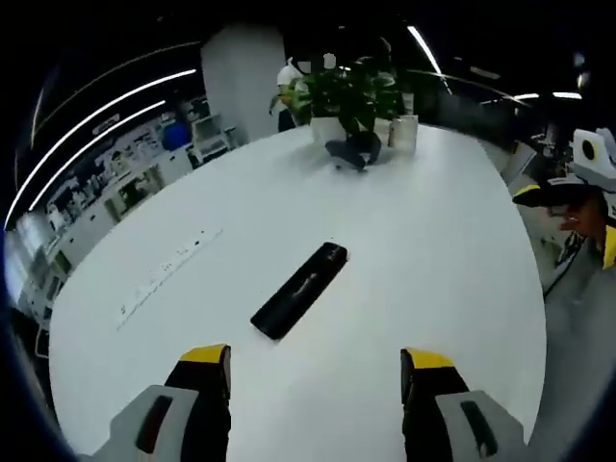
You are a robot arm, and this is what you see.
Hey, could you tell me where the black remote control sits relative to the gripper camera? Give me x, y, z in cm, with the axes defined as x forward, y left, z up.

23.1, 2.0, -5.1

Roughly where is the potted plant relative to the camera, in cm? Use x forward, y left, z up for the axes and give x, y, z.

42.0, -8.1, 39.0

